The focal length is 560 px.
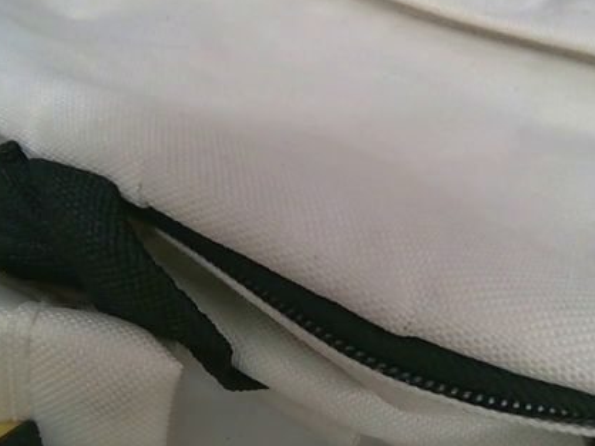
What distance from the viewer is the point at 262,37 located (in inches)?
8.27

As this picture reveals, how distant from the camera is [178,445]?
0.144 meters

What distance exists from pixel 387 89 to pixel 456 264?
0.361ft

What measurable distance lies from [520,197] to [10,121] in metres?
0.124

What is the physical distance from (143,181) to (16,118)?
36 millimetres

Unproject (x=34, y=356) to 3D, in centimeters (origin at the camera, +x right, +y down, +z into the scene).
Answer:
(-4.2, 2.1, 8.9)

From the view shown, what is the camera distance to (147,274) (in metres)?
0.089

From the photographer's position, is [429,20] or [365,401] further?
[429,20]

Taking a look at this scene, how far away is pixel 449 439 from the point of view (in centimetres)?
9.1

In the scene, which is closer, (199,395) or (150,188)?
(150,188)

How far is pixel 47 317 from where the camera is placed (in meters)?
0.090

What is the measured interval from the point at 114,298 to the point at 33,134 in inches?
1.45

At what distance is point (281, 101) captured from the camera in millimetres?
187

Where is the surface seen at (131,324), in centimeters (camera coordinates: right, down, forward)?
(-2.8, 1.7, 9.3)

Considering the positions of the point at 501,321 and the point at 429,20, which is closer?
the point at 501,321

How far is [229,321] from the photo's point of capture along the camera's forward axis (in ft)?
0.328

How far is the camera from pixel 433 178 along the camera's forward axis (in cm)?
15.9

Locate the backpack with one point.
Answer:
(417,187)
